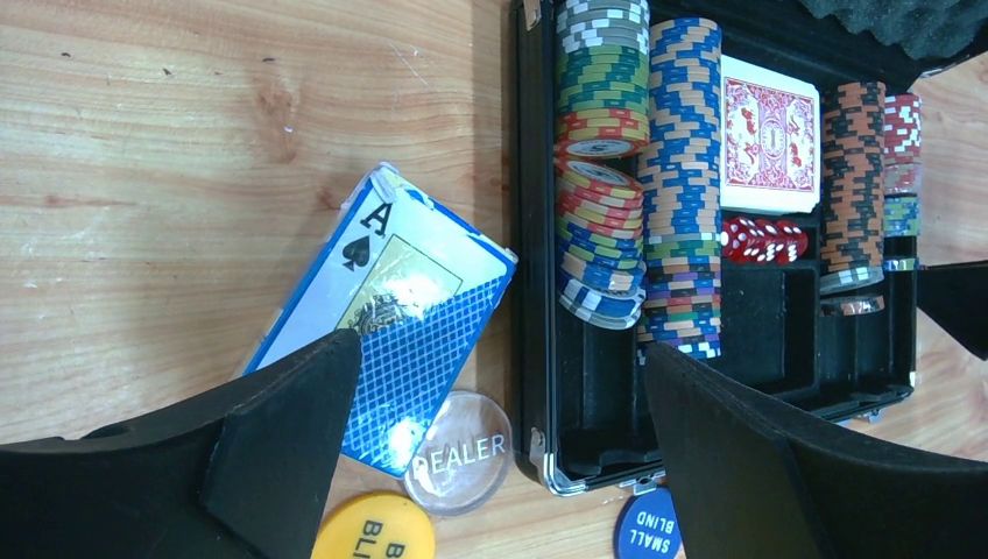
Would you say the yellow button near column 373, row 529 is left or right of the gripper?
Left.
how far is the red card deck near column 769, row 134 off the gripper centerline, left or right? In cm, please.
13.6 cm right.
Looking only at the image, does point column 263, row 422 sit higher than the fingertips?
No.
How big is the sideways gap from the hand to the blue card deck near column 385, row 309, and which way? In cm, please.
4.0 cm left.
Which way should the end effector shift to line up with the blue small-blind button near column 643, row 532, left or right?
Right.
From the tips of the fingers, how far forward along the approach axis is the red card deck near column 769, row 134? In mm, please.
147 mm.
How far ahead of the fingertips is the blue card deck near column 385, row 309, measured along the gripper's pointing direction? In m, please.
0.021 m.
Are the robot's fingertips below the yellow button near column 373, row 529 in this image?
No.
